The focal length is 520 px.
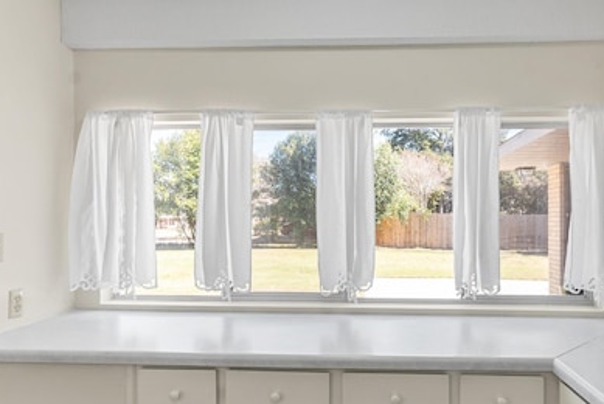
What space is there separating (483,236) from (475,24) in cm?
94

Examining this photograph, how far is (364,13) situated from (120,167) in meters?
1.32

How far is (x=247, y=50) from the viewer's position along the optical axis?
2.50 meters

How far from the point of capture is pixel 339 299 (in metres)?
2.48

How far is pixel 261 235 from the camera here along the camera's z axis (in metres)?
2.60

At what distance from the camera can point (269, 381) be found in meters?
1.74

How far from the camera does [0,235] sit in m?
2.15

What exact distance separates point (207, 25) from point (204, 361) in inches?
58.5

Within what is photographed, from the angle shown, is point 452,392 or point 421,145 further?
point 421,145

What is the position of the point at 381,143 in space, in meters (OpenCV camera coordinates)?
(0.39, -0.28, 2.51)

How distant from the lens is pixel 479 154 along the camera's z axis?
7.41 ft

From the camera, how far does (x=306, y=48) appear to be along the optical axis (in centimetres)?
245

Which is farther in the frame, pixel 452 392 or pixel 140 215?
pixel 140 215

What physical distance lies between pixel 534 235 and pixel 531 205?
5.6 inches

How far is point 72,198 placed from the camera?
8.17 feet

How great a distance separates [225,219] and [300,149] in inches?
19.8

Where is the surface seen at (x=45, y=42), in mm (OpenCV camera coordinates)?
(-1122, -701, 2439)

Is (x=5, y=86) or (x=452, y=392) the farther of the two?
(x=5, y=86)

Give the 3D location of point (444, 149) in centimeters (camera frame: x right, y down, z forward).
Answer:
(70, -25, 246)

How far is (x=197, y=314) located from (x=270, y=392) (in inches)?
33.8

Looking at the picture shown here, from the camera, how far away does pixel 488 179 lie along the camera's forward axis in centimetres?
225

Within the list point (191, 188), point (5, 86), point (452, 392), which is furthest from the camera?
point (191, 188)

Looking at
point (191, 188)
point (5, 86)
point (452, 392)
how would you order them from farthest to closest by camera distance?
point (191, 188) > point (5, 86) > point (452, 392)
